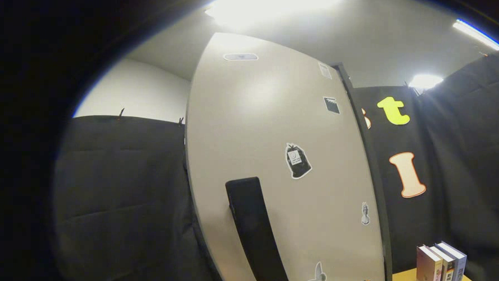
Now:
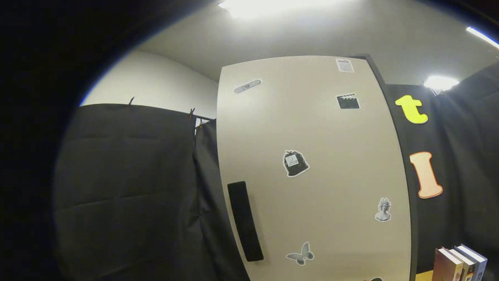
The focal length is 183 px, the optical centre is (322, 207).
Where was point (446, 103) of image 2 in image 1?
[427, 103]
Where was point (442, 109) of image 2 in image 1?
[424, 109]
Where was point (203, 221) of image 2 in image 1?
[196, 228]
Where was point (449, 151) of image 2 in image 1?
[432, 150]
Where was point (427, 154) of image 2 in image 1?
[409, 154]
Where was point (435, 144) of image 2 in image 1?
[417, 144]
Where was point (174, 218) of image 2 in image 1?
[168, 226]
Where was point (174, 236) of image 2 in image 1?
[169, 243]
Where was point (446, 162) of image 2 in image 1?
[428, 161]
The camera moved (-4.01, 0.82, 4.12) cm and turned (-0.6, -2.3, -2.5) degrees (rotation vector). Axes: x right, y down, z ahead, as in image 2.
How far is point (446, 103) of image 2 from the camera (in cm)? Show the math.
Match in image 1: (427, 103)
Lens distortion: too large to triangulate
Estimated depth: about 79.9 cm
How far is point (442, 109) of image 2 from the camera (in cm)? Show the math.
Match in image 1: (424, 109)
Lens distortion: too large to triangulate
Estimated depth: about 84.4 cm
